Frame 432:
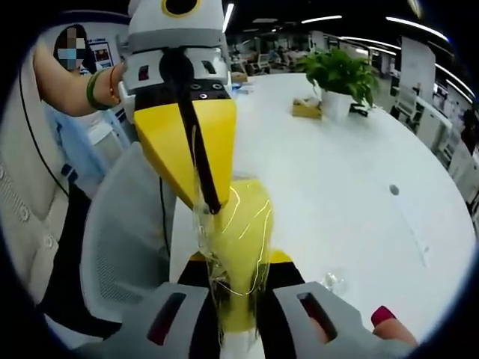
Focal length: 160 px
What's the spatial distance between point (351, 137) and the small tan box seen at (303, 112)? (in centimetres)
22.7 cm
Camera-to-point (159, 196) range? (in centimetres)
39.3 cm
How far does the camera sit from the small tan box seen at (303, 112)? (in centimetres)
59.8 cm
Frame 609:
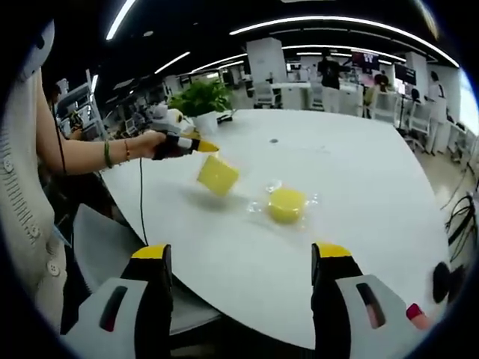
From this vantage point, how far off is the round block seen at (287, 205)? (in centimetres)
31.4 cm
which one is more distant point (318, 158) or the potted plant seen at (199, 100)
the potted plant seen at (199, 100)
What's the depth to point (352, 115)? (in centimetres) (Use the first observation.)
59.7 cm
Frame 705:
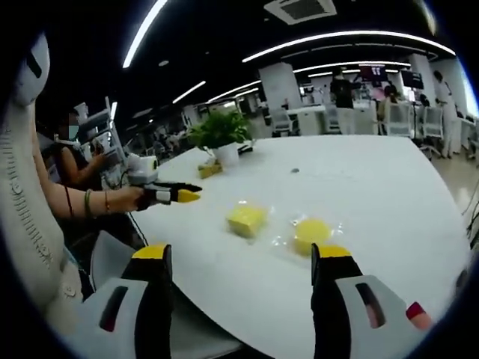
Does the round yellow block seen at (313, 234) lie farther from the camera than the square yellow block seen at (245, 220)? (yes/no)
no
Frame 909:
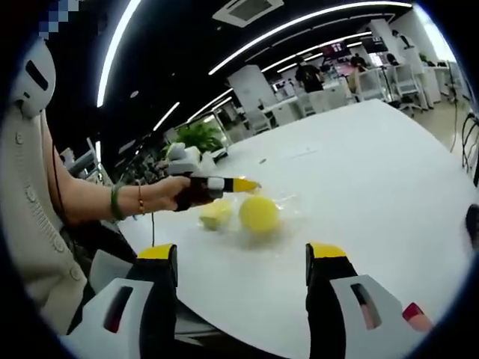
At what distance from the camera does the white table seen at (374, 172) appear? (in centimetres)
26.8 cm
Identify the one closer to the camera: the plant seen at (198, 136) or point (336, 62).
the plant seen at (198, 136)
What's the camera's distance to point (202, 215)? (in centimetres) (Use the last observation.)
44.3 cm
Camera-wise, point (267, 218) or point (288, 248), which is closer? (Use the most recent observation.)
point (288, 248)
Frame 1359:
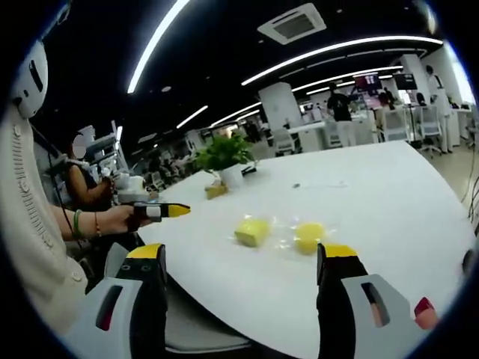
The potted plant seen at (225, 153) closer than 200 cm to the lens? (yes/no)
yes
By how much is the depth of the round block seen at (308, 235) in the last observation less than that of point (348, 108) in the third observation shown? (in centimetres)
172.5 cm
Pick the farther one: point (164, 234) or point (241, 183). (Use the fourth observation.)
point (164, 234)
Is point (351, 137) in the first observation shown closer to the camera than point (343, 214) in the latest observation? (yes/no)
no
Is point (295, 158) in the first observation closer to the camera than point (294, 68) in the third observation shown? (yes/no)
yes
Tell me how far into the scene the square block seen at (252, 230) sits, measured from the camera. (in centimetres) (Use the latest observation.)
42.1 cm
